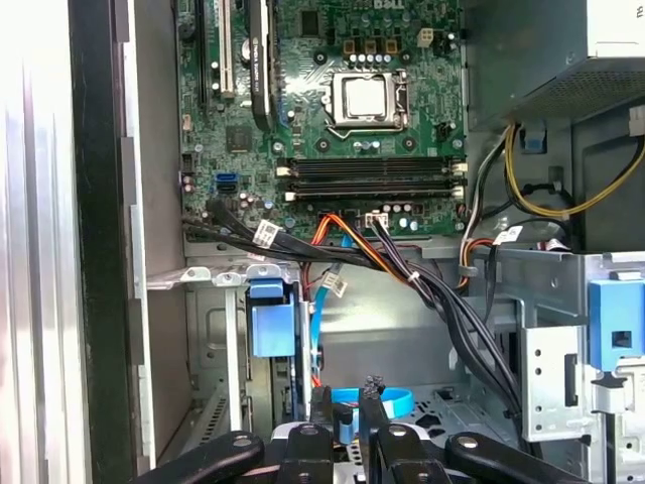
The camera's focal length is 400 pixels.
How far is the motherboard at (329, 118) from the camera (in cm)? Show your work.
Physical size ≈ 24.2 cm
Edge pixels: (181, 118), (462, 118)
Size in the image = 462 − 181 = 281 px
Depth = focal length × physical size / size in the image = 400 × 24.2 / 281 = 34.4 cm
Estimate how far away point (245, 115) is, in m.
0.34
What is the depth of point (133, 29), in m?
0.19
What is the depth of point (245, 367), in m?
0.21
